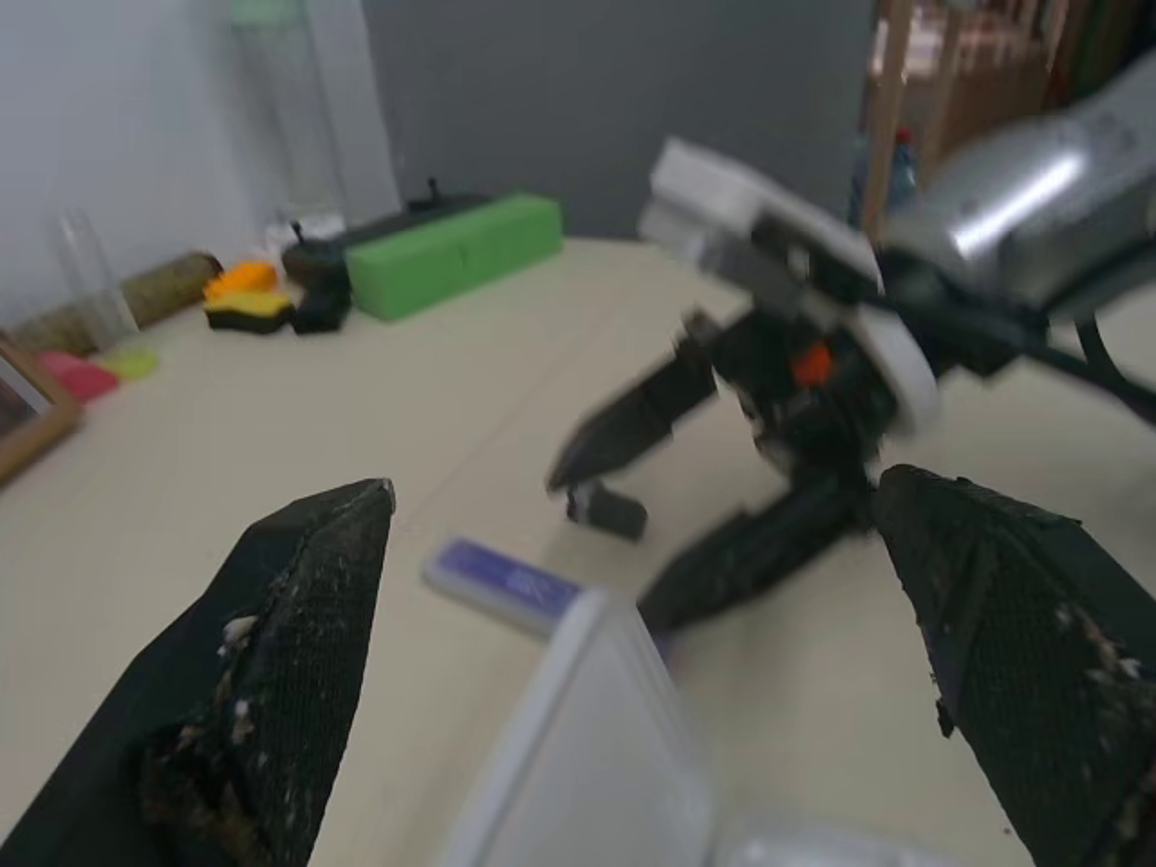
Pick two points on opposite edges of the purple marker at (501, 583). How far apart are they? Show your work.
Physical size ≈ 2.7 cm
Edges: (488, 612), (514, 556)
Apparent size = √((514 - 488)² + (612 - 556)²) = 62 px
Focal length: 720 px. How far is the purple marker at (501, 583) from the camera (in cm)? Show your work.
Depth = focal length · physical size / apparent size = 720 · 2.7 / 62 = 31.4 cm
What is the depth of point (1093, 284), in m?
0.21
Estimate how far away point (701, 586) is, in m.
0.21
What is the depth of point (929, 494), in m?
0.09
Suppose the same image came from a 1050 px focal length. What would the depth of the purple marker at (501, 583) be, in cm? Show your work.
Depth = focal length · physical size / apparent size = 1050 · 2.7 / 62 = 45.7 cm
